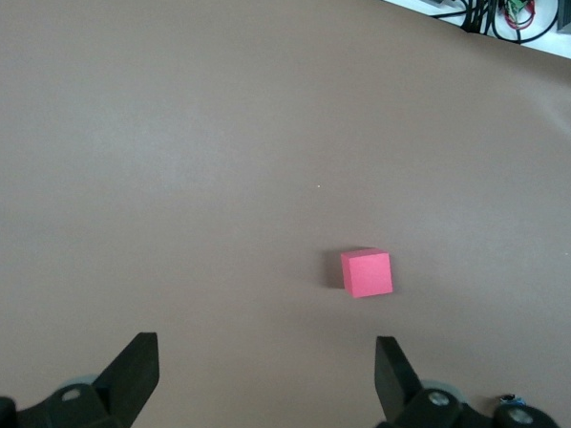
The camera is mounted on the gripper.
Guess how far the red cube at (366, 272) is from the lens.
1: 53.8 centimeters
2: 93.2 centimeters
3: 31.0 centimeters
4: 161.4 centimeters
1
Checking: how far is the spot at (306, 150) from my camera right now?
1: 58.9 centimeters
2: 17.4 centimeters
3: 39.2 centimeters
4: 26.1 centimeters
1
Tell me the distance from the camera to the spot at (17, 22).
1: 15.1 centimeters
2: 7.8 centimeters
3: 29.3 centimeters
4: 56.7 centimeters
4
